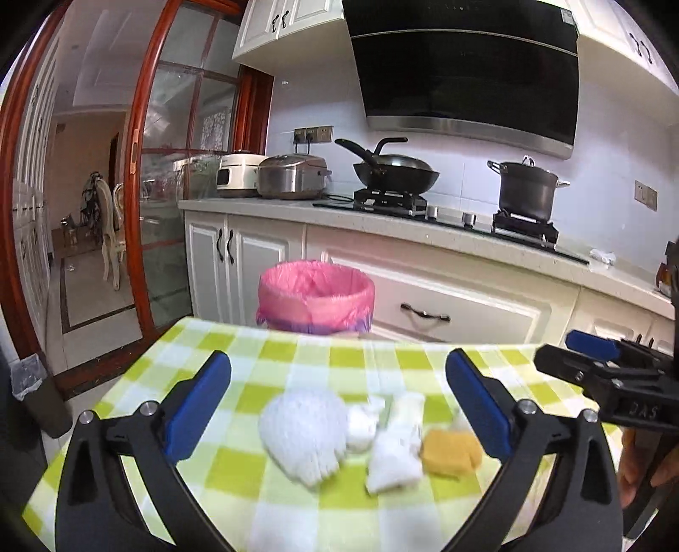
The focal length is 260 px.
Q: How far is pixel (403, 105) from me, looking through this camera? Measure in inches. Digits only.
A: 34.1
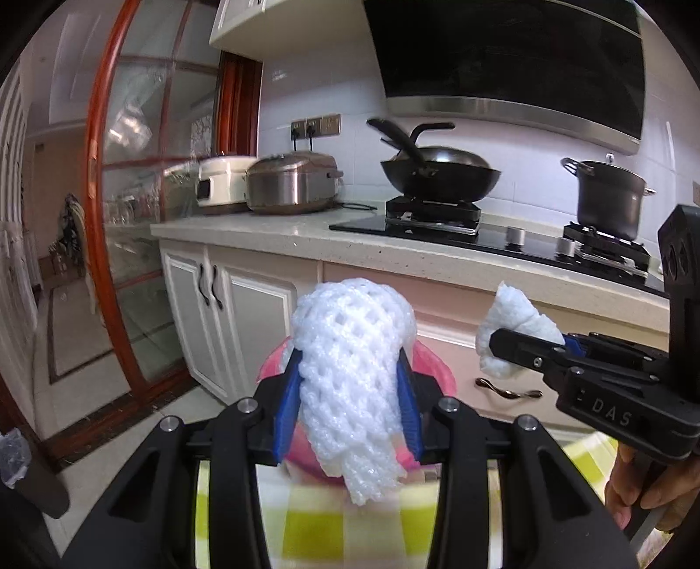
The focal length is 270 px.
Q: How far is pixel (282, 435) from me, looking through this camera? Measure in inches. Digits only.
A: 2.8
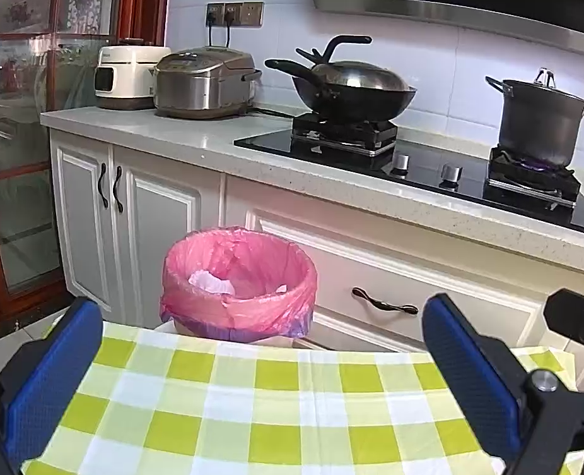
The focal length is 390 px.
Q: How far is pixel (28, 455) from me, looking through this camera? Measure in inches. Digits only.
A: 2.5
